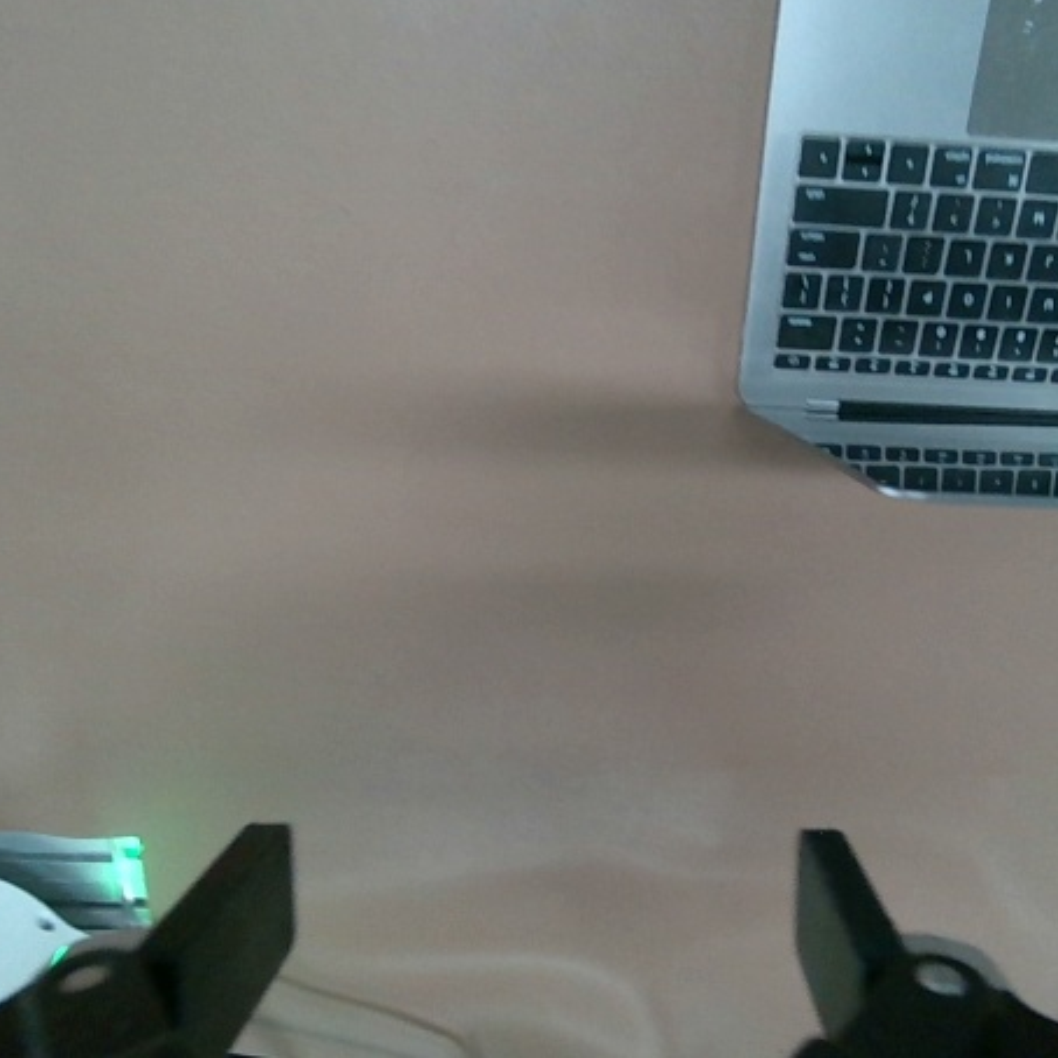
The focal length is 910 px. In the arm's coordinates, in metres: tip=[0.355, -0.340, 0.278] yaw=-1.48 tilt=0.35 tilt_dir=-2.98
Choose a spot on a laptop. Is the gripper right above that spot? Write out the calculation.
Laptop: at (1049, 243)
Where the gripper would land: (562, 388)
Offset right in the image: about 0.218 m
Offset up in the image: about 0.061 m
Image right, in the arm's axes = (cos(yaw), sin(yaw)) = (cos(-1.48), sin(-1.48)) = (0.091, -0.996)
Image up, in the arm's axes = (-sin(yaw), cos(yaw)) = (0.996, 0.091)
Move = offset right * image right + offset up * image up = 0.218 * (0.091, -0.996) + 0.061 * (0.996, 0.091) = (0.081, -0.212) m
Goal = tip + move = (0.355, -0.340) + (0.081, -0.212) = (0.436, -0.552) m
Distance to move = sqrt(0.081^2 + (-0.212)^2) = 0.227 m
Lined up (within 0.02 m)? 0.227 >= 0.02, so no
